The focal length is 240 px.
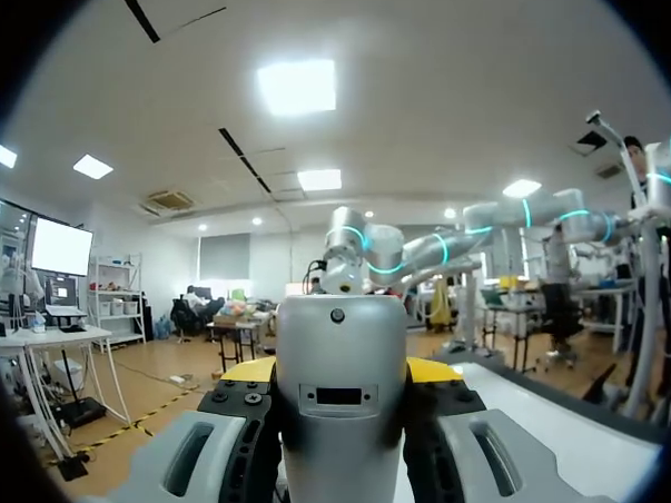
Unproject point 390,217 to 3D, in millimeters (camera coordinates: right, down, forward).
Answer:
(1144, -720, 4844)

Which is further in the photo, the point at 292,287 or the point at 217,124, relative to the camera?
the point at 292,287

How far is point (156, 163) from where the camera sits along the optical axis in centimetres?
219.1

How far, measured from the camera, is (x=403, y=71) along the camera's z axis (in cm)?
142.1

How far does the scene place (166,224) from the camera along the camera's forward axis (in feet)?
13.23

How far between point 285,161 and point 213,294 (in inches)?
140.08

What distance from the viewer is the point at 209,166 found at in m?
2.62

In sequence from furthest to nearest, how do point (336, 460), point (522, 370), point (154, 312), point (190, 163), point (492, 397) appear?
point (154, 312)
point (190, 163)
point (522, 370)
point (492, 397)
point (336, 460)

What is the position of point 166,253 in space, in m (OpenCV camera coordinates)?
(-3.867, 0.005, 4.375)

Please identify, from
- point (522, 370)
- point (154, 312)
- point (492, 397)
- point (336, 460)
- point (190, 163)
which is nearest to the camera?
point (336, 460)

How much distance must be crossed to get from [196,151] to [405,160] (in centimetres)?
265.1

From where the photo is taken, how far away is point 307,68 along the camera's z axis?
4.408 ft

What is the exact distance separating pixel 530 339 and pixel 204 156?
205.47 inches

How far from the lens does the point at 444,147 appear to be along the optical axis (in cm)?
250.4

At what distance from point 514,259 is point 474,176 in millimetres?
2197

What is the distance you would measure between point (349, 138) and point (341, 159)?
464 millimetres

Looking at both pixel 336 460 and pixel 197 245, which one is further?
pixel 197 245

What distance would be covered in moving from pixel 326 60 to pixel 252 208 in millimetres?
3185

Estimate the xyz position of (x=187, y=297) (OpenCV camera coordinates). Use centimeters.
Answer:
(-333.1, 100.2, 446.6)

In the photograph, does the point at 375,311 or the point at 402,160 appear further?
the point at 402,160

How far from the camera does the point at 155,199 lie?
3.12 metres

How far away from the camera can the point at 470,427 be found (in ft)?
0.15

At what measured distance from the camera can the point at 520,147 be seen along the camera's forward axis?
2.16 meters
